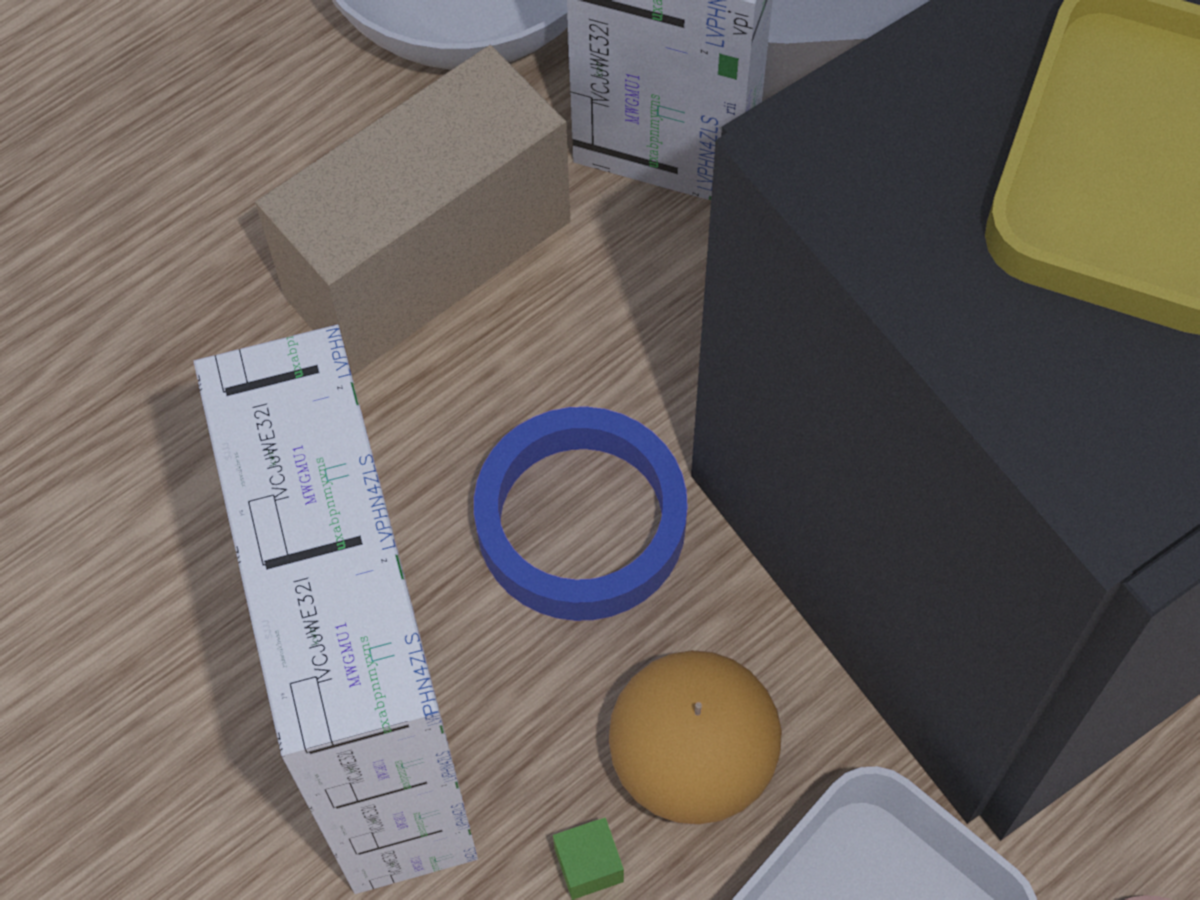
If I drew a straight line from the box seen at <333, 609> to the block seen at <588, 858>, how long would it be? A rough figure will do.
21 cm
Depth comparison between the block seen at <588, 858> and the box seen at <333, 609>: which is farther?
the block
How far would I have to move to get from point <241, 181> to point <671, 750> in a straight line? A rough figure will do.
39 cm
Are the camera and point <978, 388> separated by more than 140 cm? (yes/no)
no
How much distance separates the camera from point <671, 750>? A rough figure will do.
84 cm
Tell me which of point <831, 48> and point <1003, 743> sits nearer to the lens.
point <1003, 743>
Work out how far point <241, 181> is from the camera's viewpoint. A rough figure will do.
104 cm
